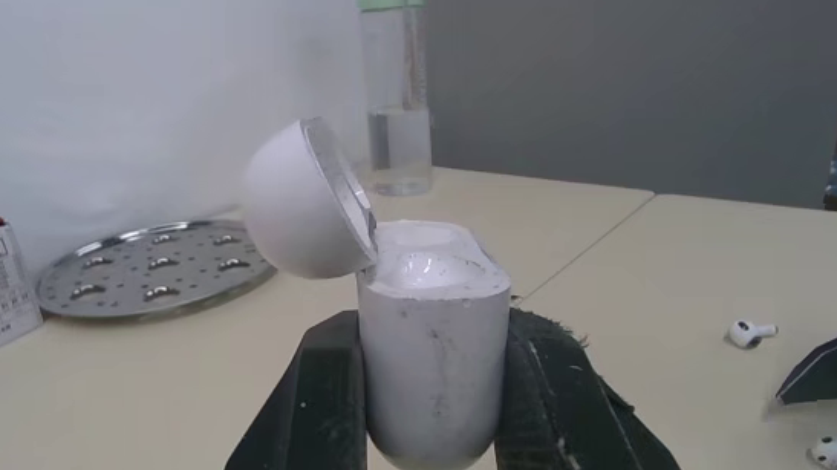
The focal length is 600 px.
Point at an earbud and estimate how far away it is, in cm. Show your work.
Pixel: (745, 334)
Opposite edges: (727, 334), (776, 334)
Apparent size = 776 − 727 = 49 px
Actual size ≈ 3.0 cm
Distance = focal length × actual size / apparent size = 600 × 3.0 / 49 = 36.7 cm
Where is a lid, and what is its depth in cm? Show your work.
Pixel: (309, 222)
Opposite edges: (270, 140), (338, 275)
Apparent size = √((338 − 270)² + (275 − 140)²) = 151 px
Actual size ≈ 2.0 cm
Distance = focal length × actual size / apparent size = 600 × 2.0 / 151 = 7.9 cm
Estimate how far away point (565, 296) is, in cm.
42.8
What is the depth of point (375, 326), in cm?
7.8
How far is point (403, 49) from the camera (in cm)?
64.8
